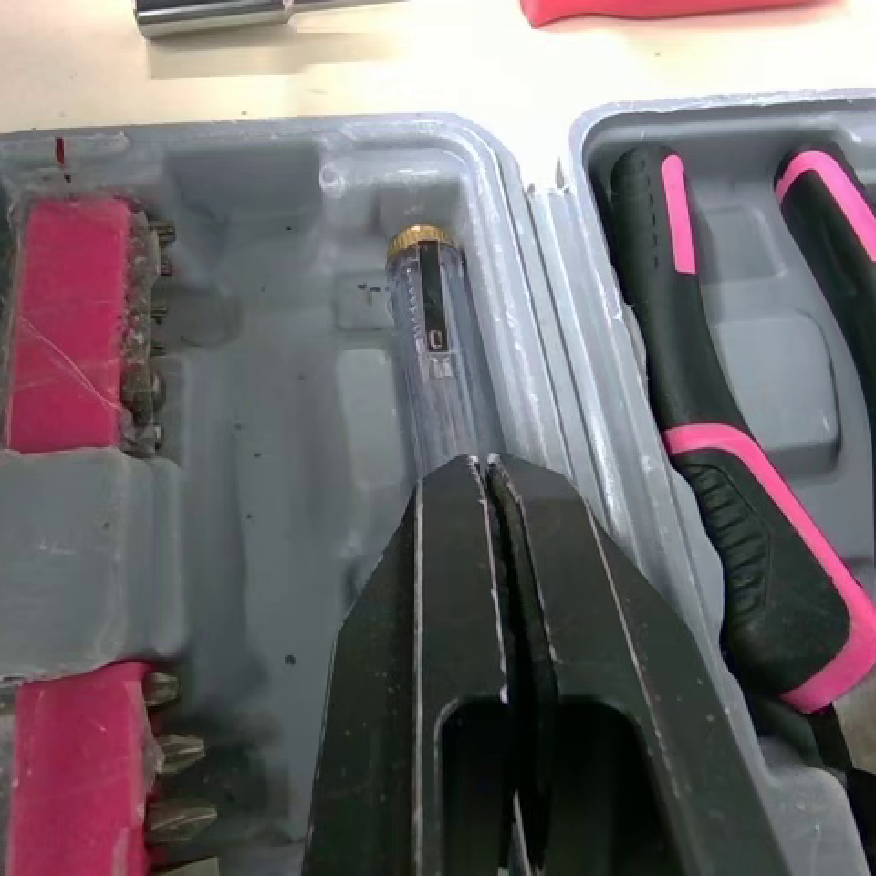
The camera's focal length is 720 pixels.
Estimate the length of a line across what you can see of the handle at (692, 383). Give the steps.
Real size: about 8.9 cm
Opposite edges: (609, 192), (832, 702)
Size in pixels = sqrt((832 - 609)^2 + (702 - 192)^2) = 557 px
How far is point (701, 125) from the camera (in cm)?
13.0
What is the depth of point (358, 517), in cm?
10.8
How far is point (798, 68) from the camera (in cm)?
15.7
